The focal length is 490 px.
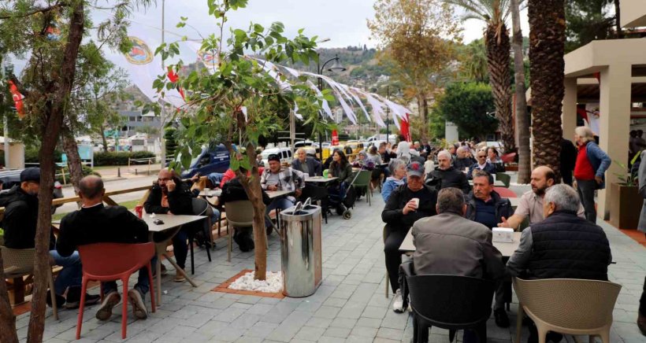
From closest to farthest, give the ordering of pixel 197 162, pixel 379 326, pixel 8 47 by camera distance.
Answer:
pixel 8 47, pixel 379 326, pixel 197 162

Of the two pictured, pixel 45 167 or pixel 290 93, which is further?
pixel 290 93

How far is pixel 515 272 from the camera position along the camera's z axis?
338cm

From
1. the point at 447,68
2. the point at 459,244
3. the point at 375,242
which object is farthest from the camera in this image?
the point at 447,68

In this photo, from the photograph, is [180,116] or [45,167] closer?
[45,167]

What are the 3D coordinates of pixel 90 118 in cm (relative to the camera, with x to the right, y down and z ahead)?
(-132, -30, 276)

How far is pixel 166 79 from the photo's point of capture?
15.5 ft

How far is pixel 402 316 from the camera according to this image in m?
4.50

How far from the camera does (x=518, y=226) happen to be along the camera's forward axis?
16.0 feet

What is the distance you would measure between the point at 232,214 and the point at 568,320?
15.4ft

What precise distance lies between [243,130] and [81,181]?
1552 mm

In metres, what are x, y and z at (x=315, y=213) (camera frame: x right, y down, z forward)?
(-0.08, 0.45, 5.20)

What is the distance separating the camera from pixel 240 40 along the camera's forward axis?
4.32m

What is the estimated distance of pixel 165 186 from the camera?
20.3ft

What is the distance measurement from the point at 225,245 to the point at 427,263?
496cm

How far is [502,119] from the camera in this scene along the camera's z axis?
64.3 feet

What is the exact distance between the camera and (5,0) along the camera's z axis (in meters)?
2.46

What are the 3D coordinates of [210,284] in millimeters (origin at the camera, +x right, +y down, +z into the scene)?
(-1311, 1320, 5691)

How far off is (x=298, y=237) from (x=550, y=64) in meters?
7.42

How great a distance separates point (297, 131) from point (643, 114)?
31.9 meters

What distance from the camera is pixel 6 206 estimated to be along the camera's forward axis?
464cm

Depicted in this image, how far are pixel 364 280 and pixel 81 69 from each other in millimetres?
3962

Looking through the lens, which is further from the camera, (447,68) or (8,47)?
(447,68)
